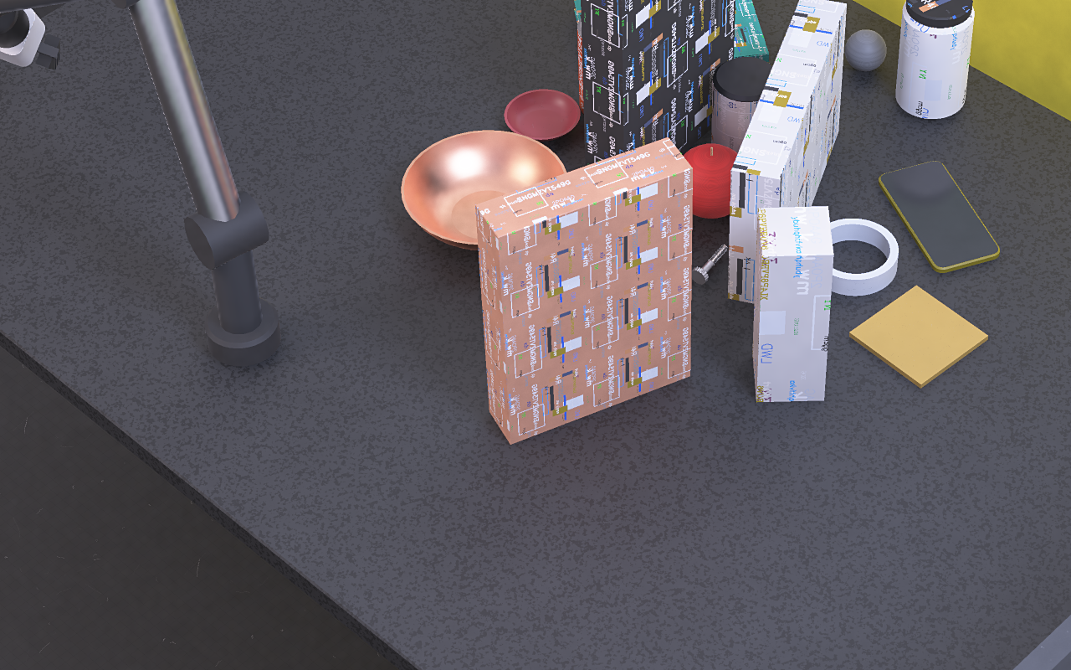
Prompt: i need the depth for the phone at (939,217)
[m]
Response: 2.87

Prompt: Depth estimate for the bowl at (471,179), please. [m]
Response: 2.94

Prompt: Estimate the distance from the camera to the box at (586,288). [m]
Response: 2.57

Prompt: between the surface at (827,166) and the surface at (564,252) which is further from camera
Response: surface at (827,166)

